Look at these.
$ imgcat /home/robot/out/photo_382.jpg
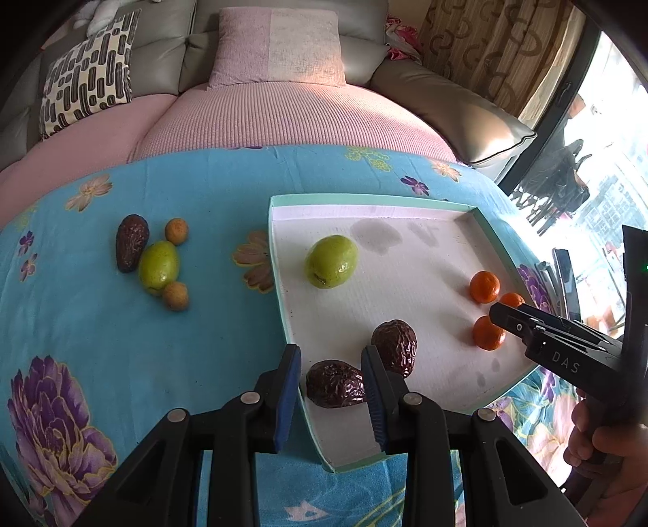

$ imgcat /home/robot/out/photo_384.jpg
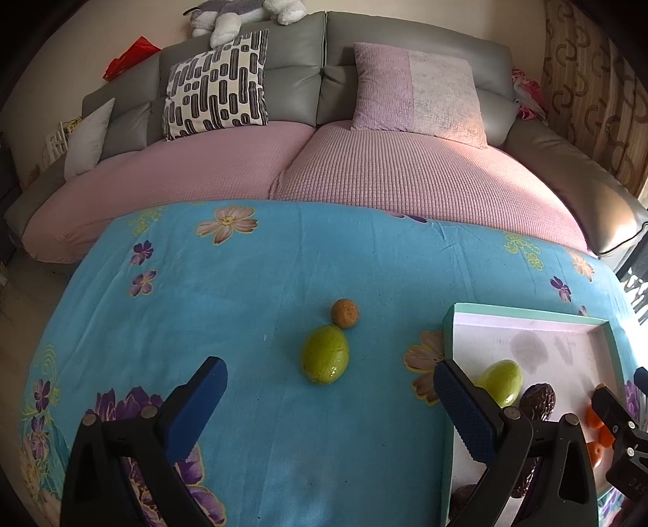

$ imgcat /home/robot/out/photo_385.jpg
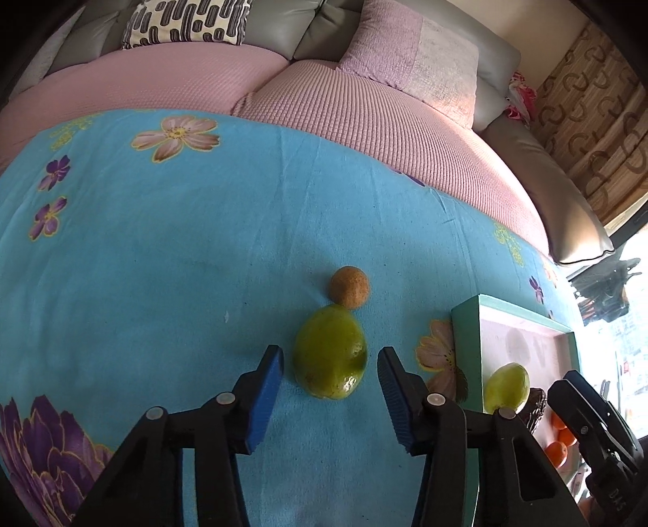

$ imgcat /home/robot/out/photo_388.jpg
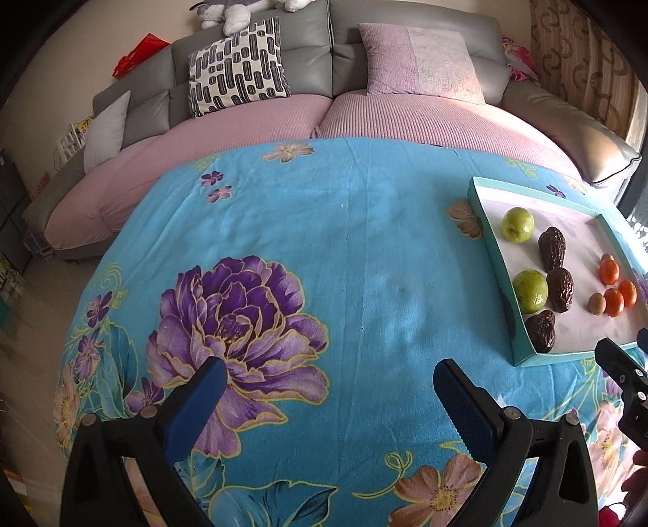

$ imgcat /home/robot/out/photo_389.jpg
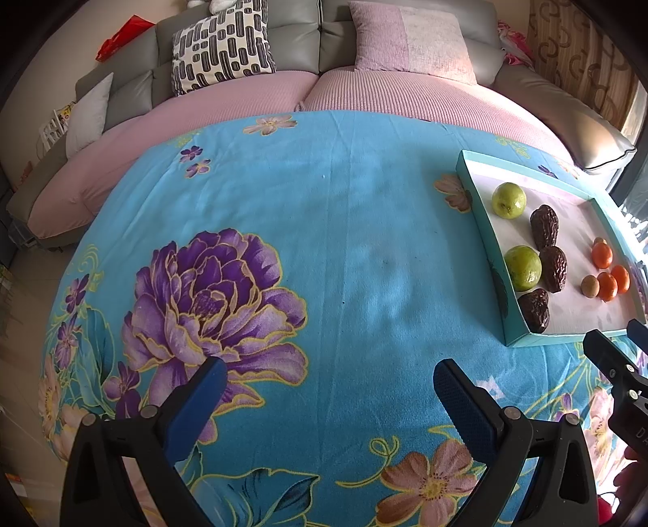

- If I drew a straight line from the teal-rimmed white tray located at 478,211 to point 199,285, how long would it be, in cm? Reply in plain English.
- The straight-line distance between the teal-rimmed white tray located at 478,211 and point 199,285 is 27.1 cm.
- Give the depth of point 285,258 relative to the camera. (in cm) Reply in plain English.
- In this image, the depth of point 285,258 is roughly 20.4 cm.
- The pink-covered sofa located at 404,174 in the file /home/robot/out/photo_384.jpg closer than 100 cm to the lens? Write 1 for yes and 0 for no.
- 1
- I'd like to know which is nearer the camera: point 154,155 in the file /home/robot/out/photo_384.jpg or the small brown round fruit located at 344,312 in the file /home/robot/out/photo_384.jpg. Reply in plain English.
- For point 154,155 in the file /home/robot/out/photo_384.jpg versus the small brown round fruit located at 344,312 in the file /home/robot/out/photo_384.jpg, closer to the camera is the small brown round fruit located at 344,312 in the file /home/robot/out/photo_384.jpg.
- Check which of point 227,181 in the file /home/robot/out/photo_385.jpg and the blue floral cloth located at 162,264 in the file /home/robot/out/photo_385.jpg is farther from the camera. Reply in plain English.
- Ranking point 227,181 in the file /home/robot/out/photo_385.jpg and the blue floral cloth located at 162,264 in the file /home/robot/out/photo_385.jpg by depth, the farther comes out as point 227,181 in the file /home/robot/out/photo_385.jpg.
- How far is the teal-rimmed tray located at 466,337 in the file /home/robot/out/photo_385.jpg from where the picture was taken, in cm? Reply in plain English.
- The teal-rimmed tray located at 466,337 in the file /home/robot/out/photo_385.jpg sits 16.3 cm from the camera.
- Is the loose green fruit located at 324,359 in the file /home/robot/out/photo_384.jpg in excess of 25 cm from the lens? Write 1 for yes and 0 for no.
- 0
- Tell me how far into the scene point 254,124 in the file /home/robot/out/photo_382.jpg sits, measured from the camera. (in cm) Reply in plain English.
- Point 254,124 in the file /home/robot/out/photo_382.jpg appears at a camera distance of 36.2 cm.
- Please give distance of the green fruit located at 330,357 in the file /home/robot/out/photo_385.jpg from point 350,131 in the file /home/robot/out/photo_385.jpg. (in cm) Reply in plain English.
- Measured point to point, the green fruit located at 330,357 in the file /home/robot/out/photo_385.jpg and point 350,131 in the file /home/robot/out/photo_385.jpg are 29.5 cm apart.
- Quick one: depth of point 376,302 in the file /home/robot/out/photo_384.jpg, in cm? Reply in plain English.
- Point 376,302 in the file /home/robot/out/photo_384.jpg sits 24.3 cm from the camera.
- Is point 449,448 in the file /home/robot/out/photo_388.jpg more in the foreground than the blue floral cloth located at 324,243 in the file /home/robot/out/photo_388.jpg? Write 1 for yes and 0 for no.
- 1
